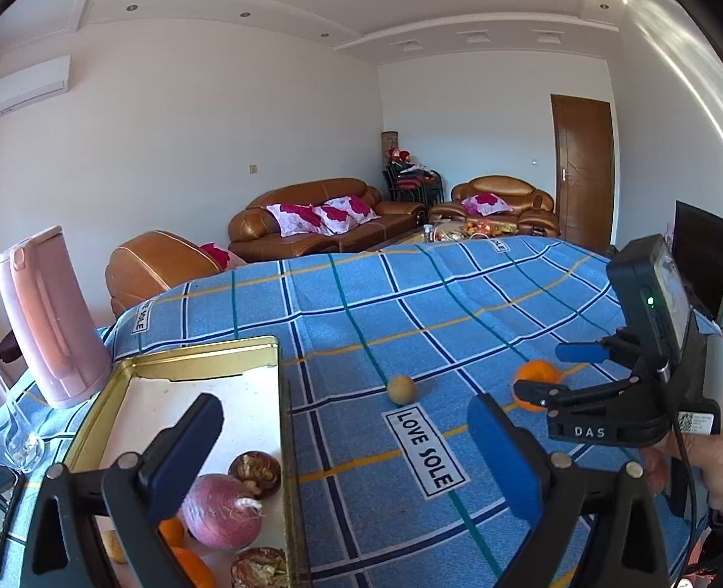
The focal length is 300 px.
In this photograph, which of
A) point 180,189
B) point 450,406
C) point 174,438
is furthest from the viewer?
point 180,189

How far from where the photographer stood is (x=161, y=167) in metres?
1.915

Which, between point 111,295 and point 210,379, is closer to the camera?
point 210,379

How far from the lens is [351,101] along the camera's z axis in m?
3.572

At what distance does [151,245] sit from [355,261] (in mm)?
1170

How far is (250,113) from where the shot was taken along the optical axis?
8.108 ft

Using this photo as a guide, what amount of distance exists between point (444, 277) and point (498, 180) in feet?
12.001

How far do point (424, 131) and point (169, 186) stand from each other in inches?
138.36

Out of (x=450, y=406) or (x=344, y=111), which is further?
(x=344, y=111)

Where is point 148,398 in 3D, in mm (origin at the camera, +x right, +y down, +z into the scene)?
(-230, 111, 254)

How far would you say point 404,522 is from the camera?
0.154 metres

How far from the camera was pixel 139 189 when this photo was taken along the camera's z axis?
179.7cm

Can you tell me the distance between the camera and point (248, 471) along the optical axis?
168 mm

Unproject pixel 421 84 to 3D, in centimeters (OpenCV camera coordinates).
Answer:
(93.4, -313.6, 366.8)

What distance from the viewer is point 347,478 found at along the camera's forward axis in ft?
0.627

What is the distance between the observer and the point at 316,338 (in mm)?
367

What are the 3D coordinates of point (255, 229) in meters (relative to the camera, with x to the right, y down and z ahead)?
(-0.891, -0.557, 2.410)

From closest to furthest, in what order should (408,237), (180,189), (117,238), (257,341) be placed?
(257,341)
(117,238)
(180,189)
(408,237)

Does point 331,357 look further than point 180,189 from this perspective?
No

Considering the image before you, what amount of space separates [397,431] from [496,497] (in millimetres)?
100

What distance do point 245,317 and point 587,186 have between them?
4.437 m

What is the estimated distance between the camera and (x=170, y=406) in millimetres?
251

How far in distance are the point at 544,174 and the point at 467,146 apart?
45.22 inches
